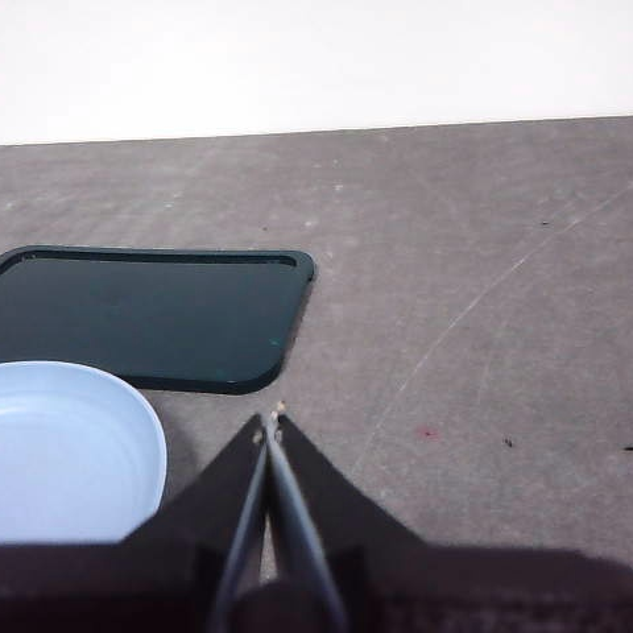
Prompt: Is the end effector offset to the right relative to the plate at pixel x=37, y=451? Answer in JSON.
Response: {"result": true}

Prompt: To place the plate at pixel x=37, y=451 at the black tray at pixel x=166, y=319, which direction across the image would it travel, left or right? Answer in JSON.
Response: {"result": "right"}

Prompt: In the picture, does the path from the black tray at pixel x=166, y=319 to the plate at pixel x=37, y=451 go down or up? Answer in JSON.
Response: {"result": "down"}

